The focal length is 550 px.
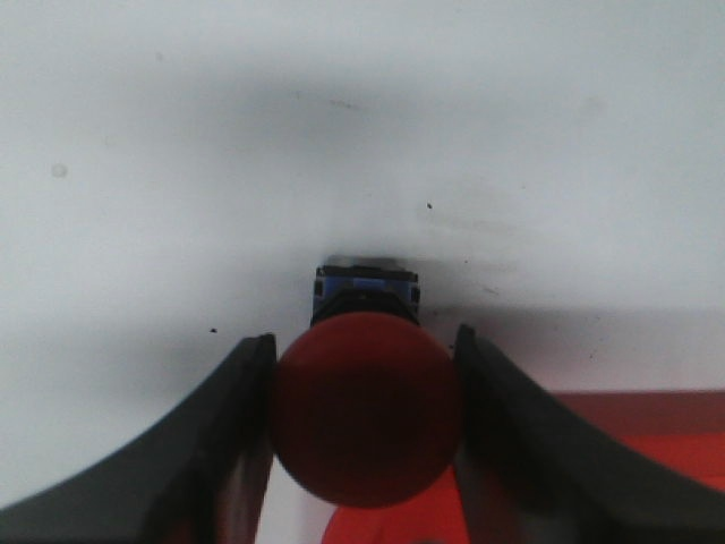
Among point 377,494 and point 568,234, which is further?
point 568,234

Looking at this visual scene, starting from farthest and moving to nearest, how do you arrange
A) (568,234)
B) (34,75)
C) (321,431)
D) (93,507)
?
(568,234) > (34,75) > (321,431) > (93,507)

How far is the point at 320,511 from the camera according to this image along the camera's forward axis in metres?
0.19

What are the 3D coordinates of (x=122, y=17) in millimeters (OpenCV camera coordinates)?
(-69, -65, 160)

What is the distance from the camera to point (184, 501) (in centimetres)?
6.5

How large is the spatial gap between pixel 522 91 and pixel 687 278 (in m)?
0.09

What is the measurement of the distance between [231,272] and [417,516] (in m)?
0.10

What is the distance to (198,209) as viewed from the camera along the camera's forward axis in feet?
0.56

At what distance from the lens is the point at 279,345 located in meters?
0.18

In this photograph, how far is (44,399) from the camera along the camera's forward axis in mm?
170

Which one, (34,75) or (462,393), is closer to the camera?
(462,393)

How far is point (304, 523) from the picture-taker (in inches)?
7.39

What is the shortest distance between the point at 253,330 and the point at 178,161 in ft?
0.19

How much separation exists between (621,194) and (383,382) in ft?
0.43

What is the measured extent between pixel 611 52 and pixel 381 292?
11.5 centimetres

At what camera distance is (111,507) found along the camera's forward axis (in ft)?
0.20

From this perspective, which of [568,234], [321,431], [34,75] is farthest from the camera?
[568,234]

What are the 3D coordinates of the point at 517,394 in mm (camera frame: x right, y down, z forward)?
(25, 24, 92)

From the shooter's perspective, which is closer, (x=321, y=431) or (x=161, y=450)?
(x=161, y=450)

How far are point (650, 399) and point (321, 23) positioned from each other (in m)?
0.17

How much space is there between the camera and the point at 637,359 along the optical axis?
0.653 ft

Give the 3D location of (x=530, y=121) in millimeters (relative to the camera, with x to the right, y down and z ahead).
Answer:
(55, -41, 184)

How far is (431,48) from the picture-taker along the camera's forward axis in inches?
6.92
